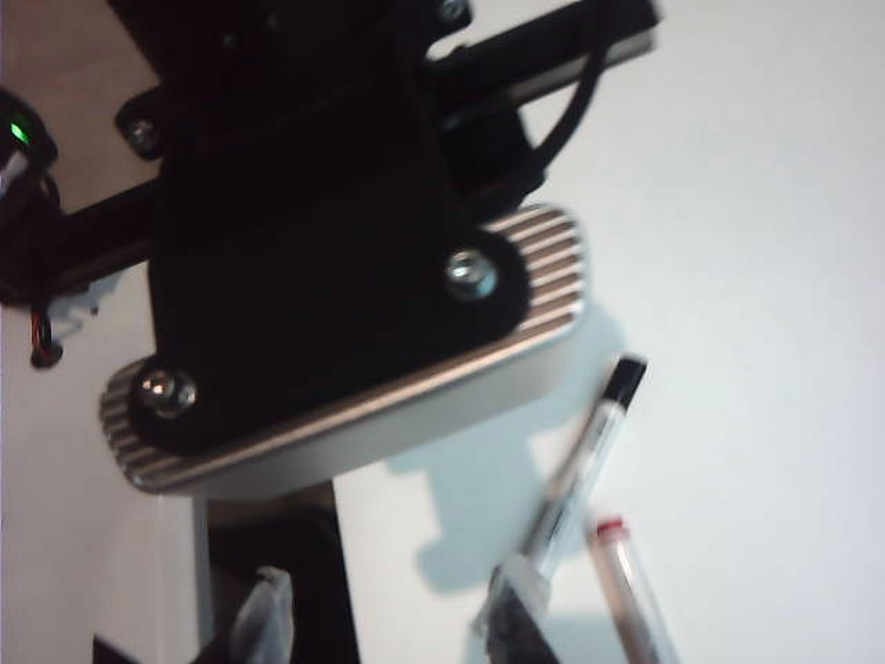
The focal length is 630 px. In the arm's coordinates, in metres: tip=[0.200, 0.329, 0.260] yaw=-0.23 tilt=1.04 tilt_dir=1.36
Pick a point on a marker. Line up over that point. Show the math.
Marker: at (638, 616)
Going straight down, the gripper lands at: (450, 637)
Offset right in the picture ≈ 0.085 m
Offset up in the picture ≈ 0.010 m
Picture right, in the arm's axes = (cos(yaw), sin(yaw)) = (cos(-0.23), sin(-0.23)) = (0.974, -0.228)
Picture up, in the arm's axes = (-sin(yaw), cos(yaw)) = (0.228, 0.974)
Move = offset right * picture right + offset up * picture up = 0.085 * (0.974, -0.228) + 0.010 * (0.228, 0.974) = (0.085, -0.010) m
Goal = tip + move = (0.200, 0.329) + (0.085, -0.010) = (0.285, 0.319) m
Length of the move = sqrt(0.085^2 + (-0.010)^2) = 0.086 m
Lined up before moving (within 0.02 m)? 0.086 >= 0.02, so no
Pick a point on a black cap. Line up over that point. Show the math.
Black cap: at (628, 374)
Going straight down, the gripper lands at: (450, 637)
Offset right in the picture ≈ 0.094 m
Offset up in the picture ≈ 0.127 m
Picture right, in the arm's axes = (cos(yaw), sin(yaw)) = (cos(-0.23), sin(-0.23)) = (0.974, -0.228)
Picture up, in the arm's axes = (-sin(yaw), cos(yaw)) = (0.228, 0.974)
Move = offset right * picture right + offset up * picture up = 0.094 * (0.974, -0.228) + 0.127 * (0.228, 0.974) = (0.121, 0.102) m
Goal = tip + move = (0.200, 0.329) + (0.121, 0.102) = (0.321, 0.431) m
Length of the move = sqrt(0.121^2 + 0.102^2) = 0.158 m
Lined up before moving (within 0.02 m)? 0.158 >= 0.02, so no
